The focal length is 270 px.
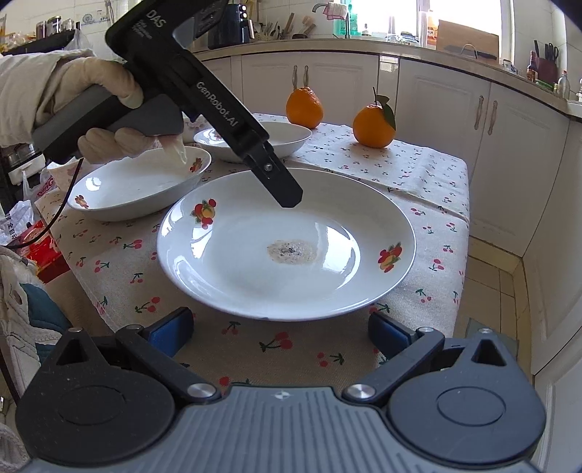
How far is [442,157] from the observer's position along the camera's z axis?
17.55 inches

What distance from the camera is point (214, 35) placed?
1173 mm

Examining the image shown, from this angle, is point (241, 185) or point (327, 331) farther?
point (241, 185)

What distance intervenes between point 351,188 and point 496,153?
991 mm

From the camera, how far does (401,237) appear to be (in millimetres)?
180

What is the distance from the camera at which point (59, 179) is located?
0.917ft

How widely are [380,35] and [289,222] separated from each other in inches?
63.58

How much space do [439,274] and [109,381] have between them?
0.216 meters

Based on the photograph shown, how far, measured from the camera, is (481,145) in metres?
0.786

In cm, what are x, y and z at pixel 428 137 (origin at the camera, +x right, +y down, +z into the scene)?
(59.5, -45.7, 91.8)

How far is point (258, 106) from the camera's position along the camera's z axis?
130.7cm

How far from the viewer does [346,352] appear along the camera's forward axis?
13.8 cm

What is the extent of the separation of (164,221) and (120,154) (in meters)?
0.066

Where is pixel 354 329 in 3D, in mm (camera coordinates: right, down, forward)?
(43, 47, 151)

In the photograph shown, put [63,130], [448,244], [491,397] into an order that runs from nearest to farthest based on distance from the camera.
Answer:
[491,397] → [63,130] → [448,244]

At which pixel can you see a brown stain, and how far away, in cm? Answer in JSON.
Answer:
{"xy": [287, 244], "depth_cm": 20.9}

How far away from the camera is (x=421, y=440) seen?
0.038 metres

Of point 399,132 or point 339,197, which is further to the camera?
point 399,132

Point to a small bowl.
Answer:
[193, 126]
